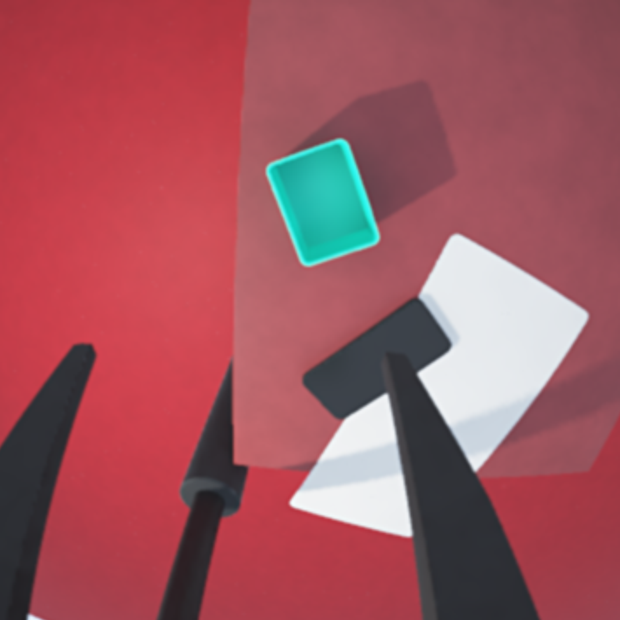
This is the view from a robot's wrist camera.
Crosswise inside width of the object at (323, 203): 64 mm
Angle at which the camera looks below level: 67°
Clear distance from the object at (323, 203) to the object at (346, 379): 84 mm
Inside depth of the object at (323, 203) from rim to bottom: 56 mm
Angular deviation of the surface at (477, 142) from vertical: 90°
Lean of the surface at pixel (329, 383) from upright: 90°
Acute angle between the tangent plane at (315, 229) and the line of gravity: 90°
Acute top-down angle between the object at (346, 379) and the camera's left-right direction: 39°
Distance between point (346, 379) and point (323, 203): 190 mm
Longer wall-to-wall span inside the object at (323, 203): 86 mm
